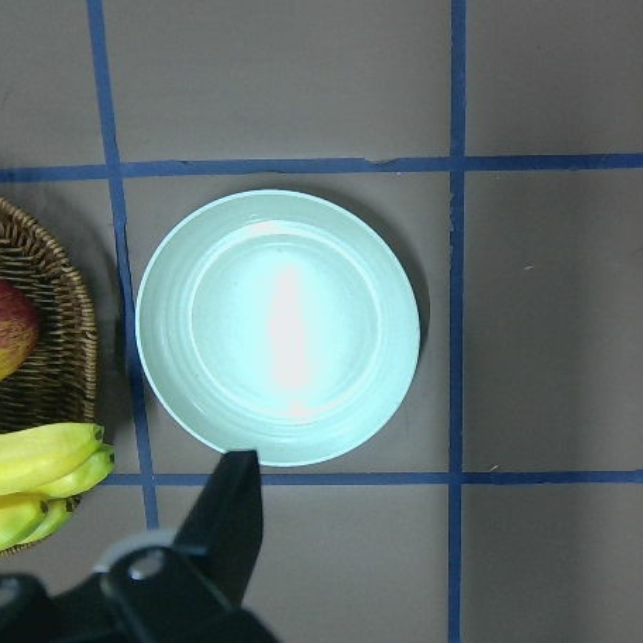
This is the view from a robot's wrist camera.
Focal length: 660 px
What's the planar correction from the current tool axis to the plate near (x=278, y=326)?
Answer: 11.3 cm left / 4.3 cm down
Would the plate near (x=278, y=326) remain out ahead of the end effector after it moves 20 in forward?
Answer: No
